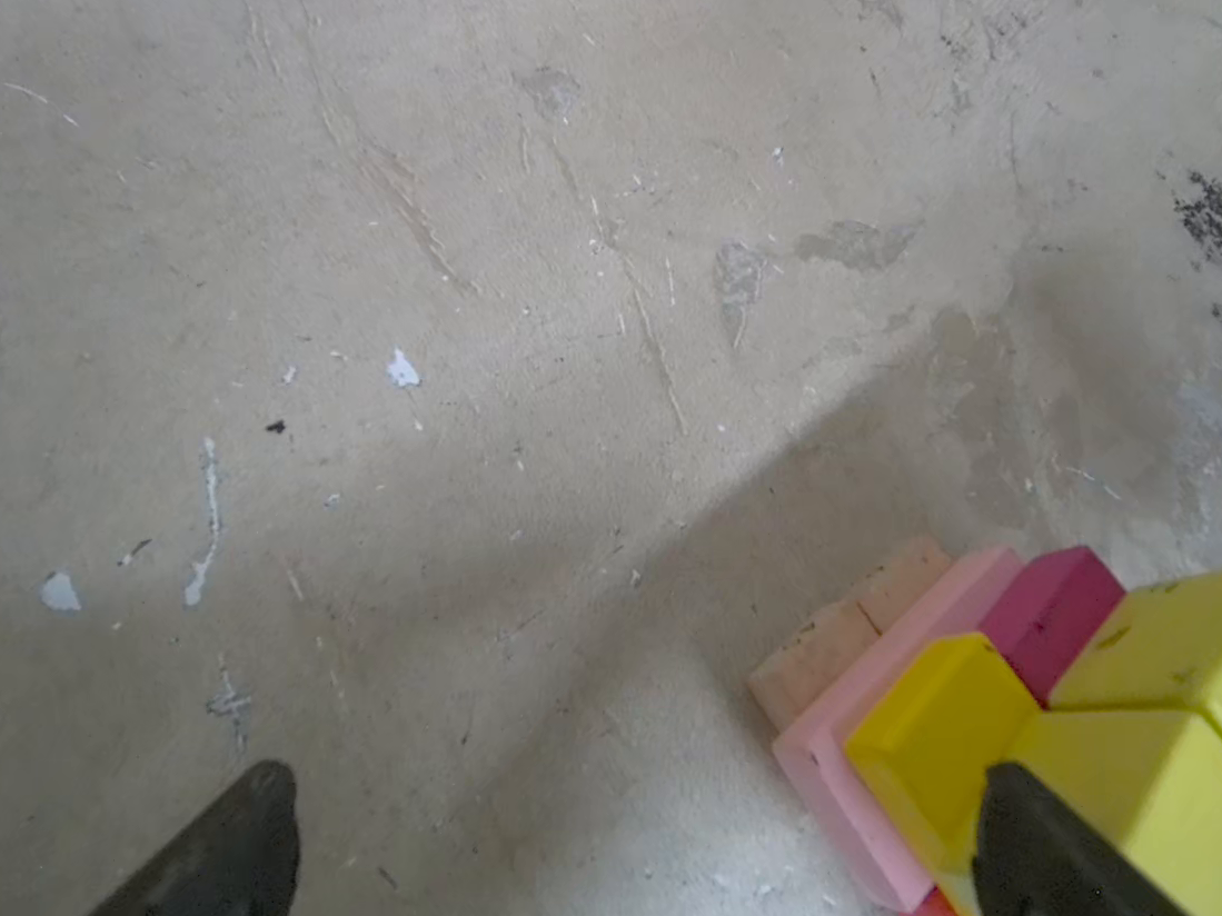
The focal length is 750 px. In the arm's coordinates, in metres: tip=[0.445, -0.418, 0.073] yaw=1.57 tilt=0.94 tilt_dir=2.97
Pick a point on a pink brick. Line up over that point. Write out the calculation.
Pink brick: pixel (1046, 619)
Spot straight below the gripper: (565, 805)
Gap right in the image ≈ 0.077 m
Gap up in the image ≈ 0.026 m
Image right, in the arm's axes = (cos(yaw), sin(yaw)) = (cos(1.57), sin(1.57)) = (0.001, 1.000)
Image up, in the arm's axes = (-sin(yaw), cos(yaw)) = (-1.000, 0.001)
Move = gap right × image right + gap up × image up = 0.077 × (0.001, 1.000) + 0.026 × (-1.000, 0.001) = (-0.026, 0.077) m
Target = tip + move = (0.445, -0.418) + (-0.026, 0.077) = (0.419, -0.341) m
Distance to move = √((-0.026)² + 0.077²) = 0.081 m
Lined up before moving (within 0.02 m)? 0.081 ≥ 0.02, so no
